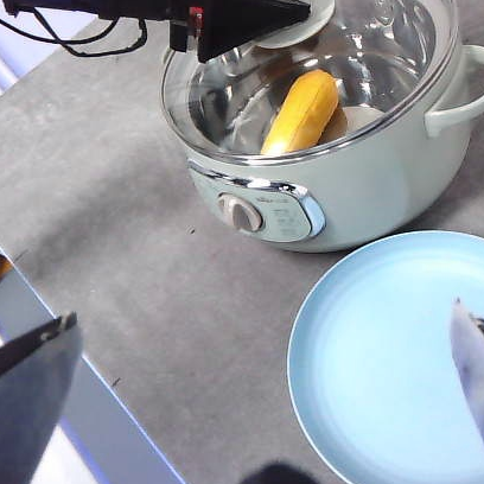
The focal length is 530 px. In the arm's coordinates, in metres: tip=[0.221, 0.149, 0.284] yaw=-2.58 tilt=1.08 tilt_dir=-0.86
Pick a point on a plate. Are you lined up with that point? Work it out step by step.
Plate: at (439, 356)
Spot straight below the gripper: below the image
Gap right in the image ≈ 0.057 m
Gap up in the image ≈ 0.109 m
Image right, in the arm's axes = (cos(yaw), sin(yaw)) = (cos(-2.58), sin(-2.58)) = (-0.846, -0.533)
Image up, in the arm's axes = (-sin(yaw), cos(yaw)) = (0.533, -0.846)
Move = gap right × image right + gap up × image up = 0.057 × (-0.846, -0.533) + 0.109 × (0.533, -0.846) = (0.010, -0.123) m
Goal = tip + move = (0.221, 0.149) + (0.010, -0.123) = (0.231, 0.026) m
Length of the move = √(0.010² + (-0.123)²) = 0.123 m
Lined up (within 0.02 m)? 0.123 ≥ 0.02, so no
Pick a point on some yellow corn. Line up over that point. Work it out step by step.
Yellow corn: at (298, 113)
Spot straight below the gripper: below the image
Gap right in the image ≈ -0.023 m
Gap up in the image ≈ 0.306 m
Image right, in the arm's axes = (cos(yaw), sin(yaw)) = (cos(-2.58), sin(-2.58)) = (-0.846, -0.533)
Image up, in the arm's axes = (-sin(yaw), cos(yaw)) = (0.533, -0.846)
Move = gap right × image right + gap up × image up = -0.023 × (-0.846, -0.533) + 0.306 × (0.533, -0.846) = (0.183, -0.247) m
Goal = tip + move = (0.221, 0.149) + (0.183, -0.247) = (0.404, -0.098) m
Length of the move = √(0.183² + (-0.247)²) = 0.307 m
Lined up already (within 0.02 m)? 0.307 ≥ 0.02, so no
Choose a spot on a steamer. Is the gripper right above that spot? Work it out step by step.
Steamer: at (381, 178)
Spot straight below the gripper: below the image
Gap right in the image ≈ 0.036 m
Gap up in the image ≈ 0.206 m
Image right, in the arm's axes = (cos(yaw), sin(yaw)) = (cos(-2.58), sin(-2.58)) = (-0.846, -0.533)
Image up, in the arm's axes = (-sin(yaw), cos(yaw)) = (0.533, -0.846)
Move = gap right × image right + gap up × image up = 0.036 × (-0.846, -0.533) + 0.206 × (0.533, -0.846) = (0.079, -0.193) m
Goal = tip + move = (0.221, 0.149) + (0.079, -0.193) = (0.300, -0.044) m
Length of the move = √(0.079² + (-0.193)²) = 0.209 m
Lined up (within 0.02 m)? 0.209 ≥ 0.02, so no
